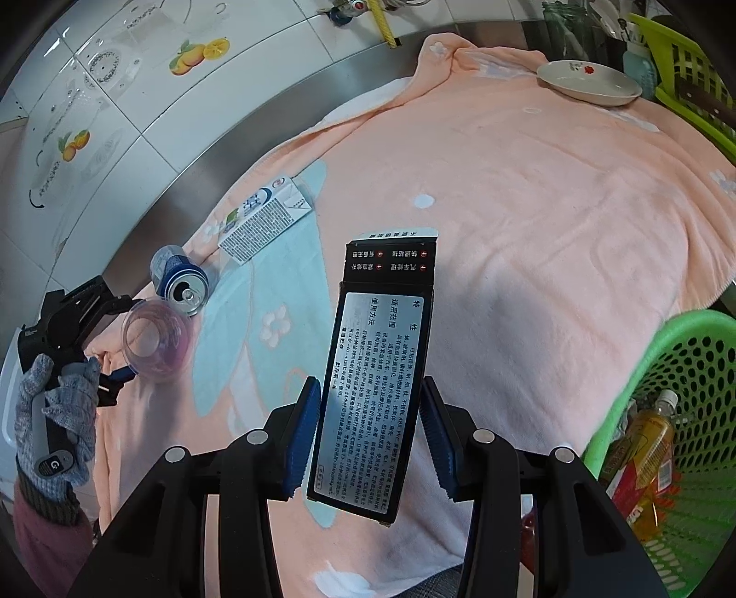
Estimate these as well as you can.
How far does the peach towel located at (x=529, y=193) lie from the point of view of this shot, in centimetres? 19.1 centimetres
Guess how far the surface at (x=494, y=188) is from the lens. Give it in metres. 0.209 metres
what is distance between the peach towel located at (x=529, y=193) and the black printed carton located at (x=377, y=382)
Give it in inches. 7.8 inches
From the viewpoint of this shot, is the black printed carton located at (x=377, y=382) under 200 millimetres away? yes
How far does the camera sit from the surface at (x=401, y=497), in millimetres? 132 millimetres
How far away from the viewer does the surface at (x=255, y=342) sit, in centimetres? 24.0 centimetres
